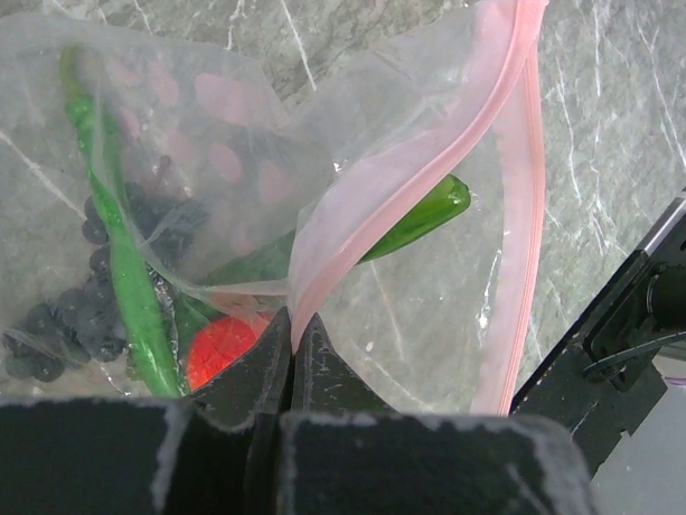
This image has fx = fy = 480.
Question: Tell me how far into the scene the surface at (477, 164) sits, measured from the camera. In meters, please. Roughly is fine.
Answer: roughly 0.41 meters

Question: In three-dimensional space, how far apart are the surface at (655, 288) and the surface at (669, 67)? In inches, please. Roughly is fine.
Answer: roughly 9 inches

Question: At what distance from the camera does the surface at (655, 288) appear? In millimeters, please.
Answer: roughly 466 millimeters

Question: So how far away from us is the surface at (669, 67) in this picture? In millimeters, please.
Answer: roughly 496 millimeters

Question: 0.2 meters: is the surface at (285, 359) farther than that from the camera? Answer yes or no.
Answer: no

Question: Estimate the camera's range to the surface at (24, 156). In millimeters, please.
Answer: roughly 291 millimeters

